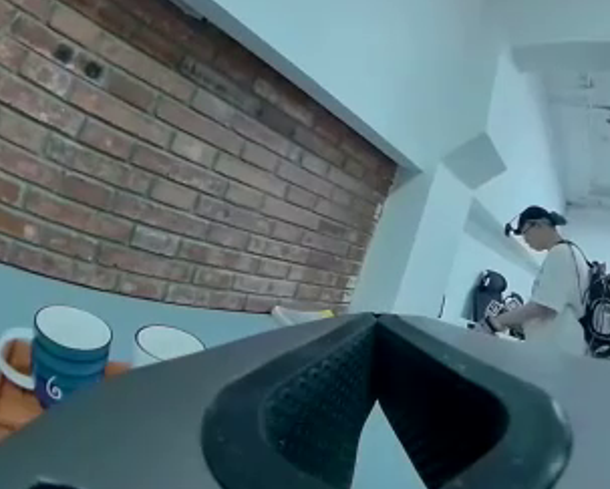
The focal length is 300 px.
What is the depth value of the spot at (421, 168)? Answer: 1.069 meters.
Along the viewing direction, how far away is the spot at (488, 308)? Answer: 2.180 meters.
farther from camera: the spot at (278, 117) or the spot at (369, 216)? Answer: The spot at (369, 216).
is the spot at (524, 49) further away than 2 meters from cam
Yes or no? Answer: No.
